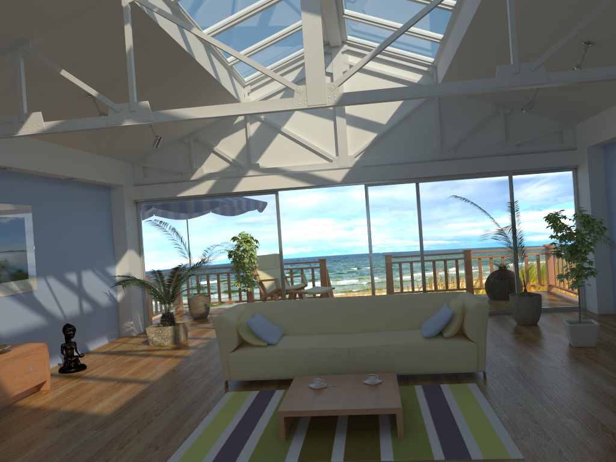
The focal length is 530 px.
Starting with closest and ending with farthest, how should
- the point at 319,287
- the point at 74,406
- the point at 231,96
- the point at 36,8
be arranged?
the point at 36,8
the point at 74,406
the point at 231,96
the point at 319,287

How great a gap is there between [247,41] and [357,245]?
27.8 feet

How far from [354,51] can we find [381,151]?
1.52 metres

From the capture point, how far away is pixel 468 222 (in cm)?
755

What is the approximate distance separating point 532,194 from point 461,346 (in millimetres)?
3819

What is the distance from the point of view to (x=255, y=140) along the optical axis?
792 cm

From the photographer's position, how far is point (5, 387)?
4558 millimetres

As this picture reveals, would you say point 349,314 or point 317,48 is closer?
point 317,48

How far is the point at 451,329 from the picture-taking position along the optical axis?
457 cm

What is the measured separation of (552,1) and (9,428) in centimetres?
543

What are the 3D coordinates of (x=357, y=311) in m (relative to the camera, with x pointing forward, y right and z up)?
(5.28, 0.49, -0.80)

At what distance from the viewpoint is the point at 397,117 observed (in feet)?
25.2

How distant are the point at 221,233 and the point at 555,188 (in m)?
4.84

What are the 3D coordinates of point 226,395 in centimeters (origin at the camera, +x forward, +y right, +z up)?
(454, -69, -140)

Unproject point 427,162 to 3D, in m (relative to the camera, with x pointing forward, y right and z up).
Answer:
(7.53, 1.69, 0.96)

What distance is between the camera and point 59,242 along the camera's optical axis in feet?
21.1

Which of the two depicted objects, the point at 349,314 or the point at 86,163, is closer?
the point at 349,314

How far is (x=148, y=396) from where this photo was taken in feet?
15.4

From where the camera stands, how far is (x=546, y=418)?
11.7 feet

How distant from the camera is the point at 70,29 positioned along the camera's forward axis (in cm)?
417

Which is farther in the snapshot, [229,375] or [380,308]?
[380,308]

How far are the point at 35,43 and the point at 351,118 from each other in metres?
4.54

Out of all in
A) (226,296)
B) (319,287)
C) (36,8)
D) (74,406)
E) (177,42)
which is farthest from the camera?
(319,287)
